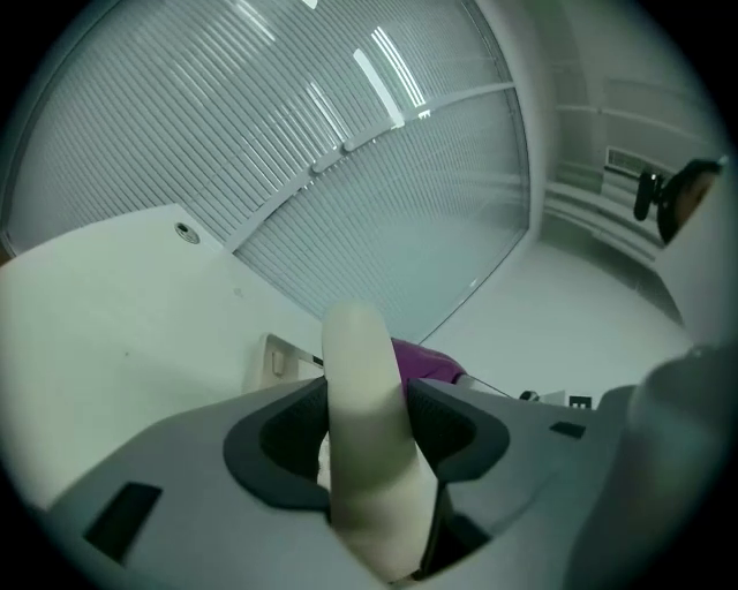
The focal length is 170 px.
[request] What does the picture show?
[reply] A fisheye view of a gripper with a long cream object between its jaws, in a room with a white tabletop and large striped panels.
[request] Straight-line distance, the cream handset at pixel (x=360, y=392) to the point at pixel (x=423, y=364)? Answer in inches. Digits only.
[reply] 4.8
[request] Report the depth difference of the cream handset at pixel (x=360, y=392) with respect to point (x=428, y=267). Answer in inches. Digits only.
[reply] -28.3
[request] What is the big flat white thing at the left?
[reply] A tabletop
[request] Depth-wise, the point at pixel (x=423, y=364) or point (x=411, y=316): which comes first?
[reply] point at pixel (x=423, y=364)
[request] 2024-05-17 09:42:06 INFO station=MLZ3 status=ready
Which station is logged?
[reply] MLZ3
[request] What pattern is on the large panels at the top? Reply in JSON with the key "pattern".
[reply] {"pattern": "stripes"}
